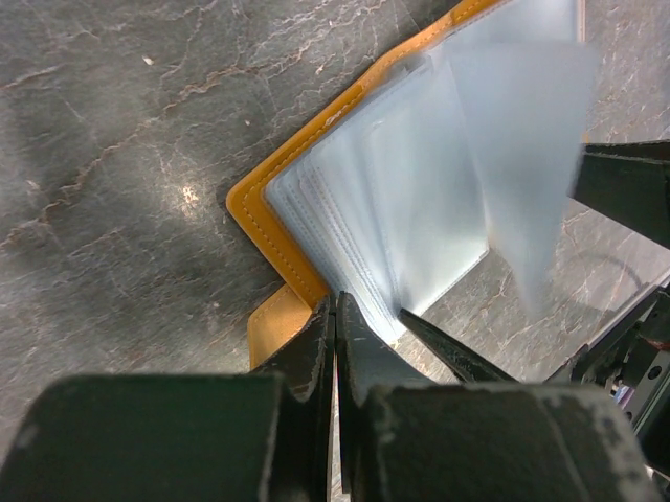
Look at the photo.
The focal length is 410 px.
Query: How far from the camera would you say the spot at pixel (425,298) is?
Result: Roughly 7.0 in
Query: Which sits in front relative to the camera, the spot at pixel (588,135) or the spot at pixel (252,89)?
Result: The spot at pixel (252,89)
Query: How much greater is the camera distance to the spot at pixel (595,299) than to the spot at pixel (596,136)?
Result: Roughly 3.5 in
Query: Say the depth of the spot at pixel (247,352).
Result: Roughly 5.6 in
Query: For this image, determine the depth of the spot at pixel (107,82).
Result: Roughly 3.7 in
Query: Estimate the distance that separates the spot at pixel (425,298) and the spot at pixel (588,135).
Result: Roughly 6.5 in
